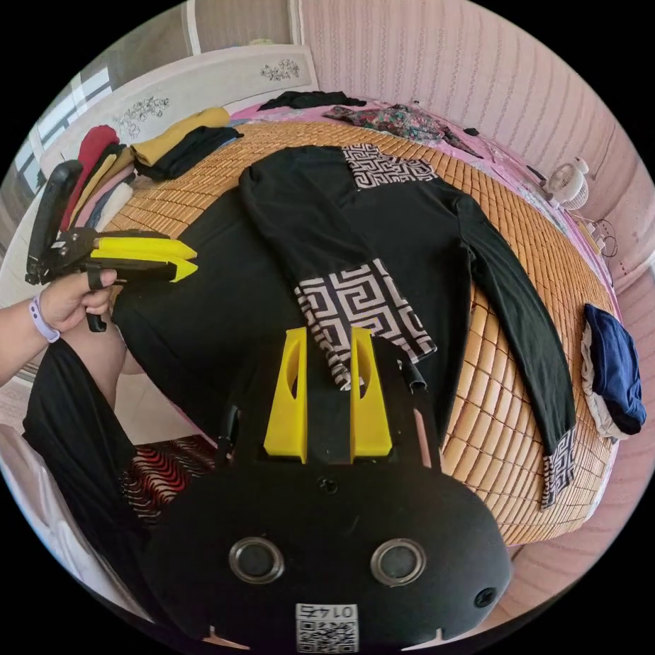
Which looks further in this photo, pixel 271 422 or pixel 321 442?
pixel 321 442

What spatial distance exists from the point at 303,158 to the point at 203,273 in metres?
0.318

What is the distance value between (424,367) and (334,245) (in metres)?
0.174

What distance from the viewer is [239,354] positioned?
0.189 m

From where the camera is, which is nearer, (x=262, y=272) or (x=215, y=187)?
(x=262, y=272)

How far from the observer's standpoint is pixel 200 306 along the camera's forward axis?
0.208 meters

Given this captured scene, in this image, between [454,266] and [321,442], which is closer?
[321,442]

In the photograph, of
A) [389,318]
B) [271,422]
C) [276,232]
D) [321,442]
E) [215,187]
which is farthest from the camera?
[215,187]

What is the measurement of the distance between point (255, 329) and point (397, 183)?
353 mm

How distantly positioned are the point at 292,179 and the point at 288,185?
20 mm

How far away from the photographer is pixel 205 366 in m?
0.184

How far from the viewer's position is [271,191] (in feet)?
0.920

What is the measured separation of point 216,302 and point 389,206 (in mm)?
285

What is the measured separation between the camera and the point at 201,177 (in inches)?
14.03

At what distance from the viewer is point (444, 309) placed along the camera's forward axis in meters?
0.206

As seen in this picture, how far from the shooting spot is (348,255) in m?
0.230

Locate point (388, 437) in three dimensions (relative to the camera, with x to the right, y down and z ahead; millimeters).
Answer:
(21, 38, 60)

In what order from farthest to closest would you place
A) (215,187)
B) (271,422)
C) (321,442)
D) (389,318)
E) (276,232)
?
(215,187)
(276,232)
(389,318)
(321,442)
(271,422)

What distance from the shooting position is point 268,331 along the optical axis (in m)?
0.198

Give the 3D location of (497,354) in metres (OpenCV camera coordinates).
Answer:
(0.207, 0.032, 0.188)

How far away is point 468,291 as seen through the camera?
0.665 ft

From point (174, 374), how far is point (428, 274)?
0.323 meters

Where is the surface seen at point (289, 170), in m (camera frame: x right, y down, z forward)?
(-0.073, -0.299, 0.307)
